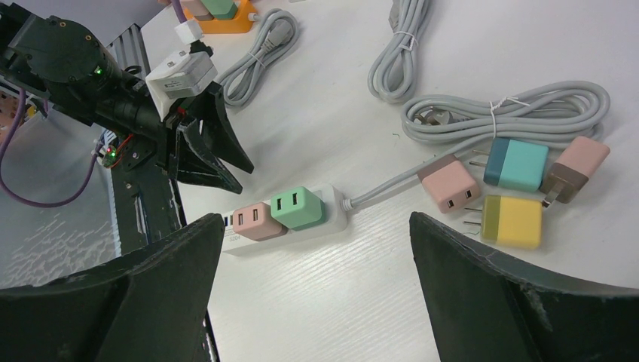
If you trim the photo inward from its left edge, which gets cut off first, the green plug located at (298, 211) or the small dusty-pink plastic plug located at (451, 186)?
The green plug.

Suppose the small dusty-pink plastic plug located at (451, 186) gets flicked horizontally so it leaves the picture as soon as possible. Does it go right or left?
Right.

